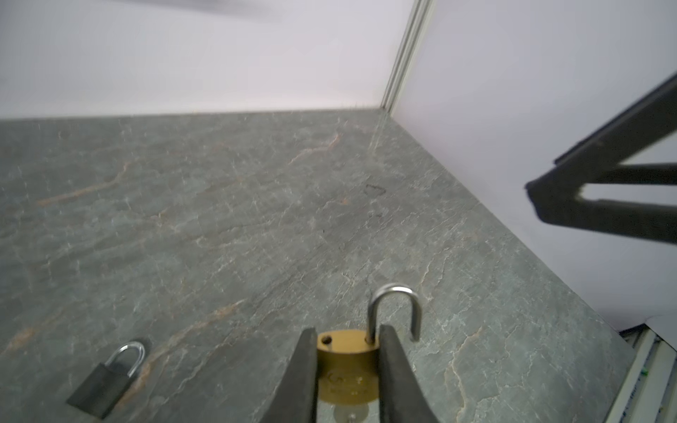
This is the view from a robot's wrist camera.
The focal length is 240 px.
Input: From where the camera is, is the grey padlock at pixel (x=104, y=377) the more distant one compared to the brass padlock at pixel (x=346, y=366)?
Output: yes
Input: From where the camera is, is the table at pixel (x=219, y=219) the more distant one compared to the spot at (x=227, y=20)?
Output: no
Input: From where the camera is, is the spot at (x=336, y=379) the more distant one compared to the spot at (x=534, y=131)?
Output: no
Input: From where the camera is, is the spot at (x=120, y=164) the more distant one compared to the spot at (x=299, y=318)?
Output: yes
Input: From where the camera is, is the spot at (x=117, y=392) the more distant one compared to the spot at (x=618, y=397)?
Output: no
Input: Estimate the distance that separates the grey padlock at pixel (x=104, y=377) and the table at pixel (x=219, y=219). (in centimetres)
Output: 18.6
